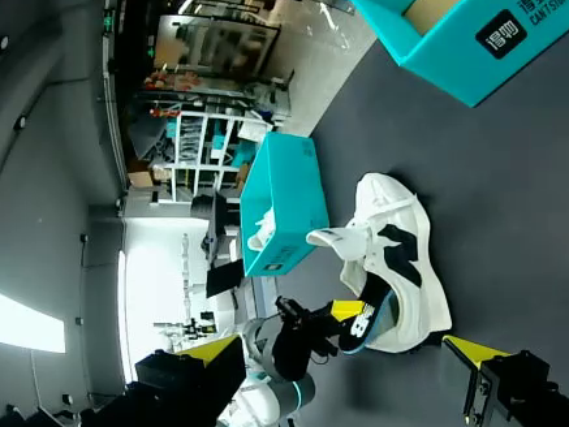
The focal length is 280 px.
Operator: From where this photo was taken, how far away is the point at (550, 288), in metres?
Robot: 0.178 m
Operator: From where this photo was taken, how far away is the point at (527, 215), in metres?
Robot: 0.215 m
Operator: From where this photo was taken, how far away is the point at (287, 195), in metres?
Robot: 0.648 m
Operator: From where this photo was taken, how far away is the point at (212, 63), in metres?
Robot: 4.966 m
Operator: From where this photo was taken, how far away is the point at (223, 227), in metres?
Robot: 3.780 m
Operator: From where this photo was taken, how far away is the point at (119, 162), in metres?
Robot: 4.321 m
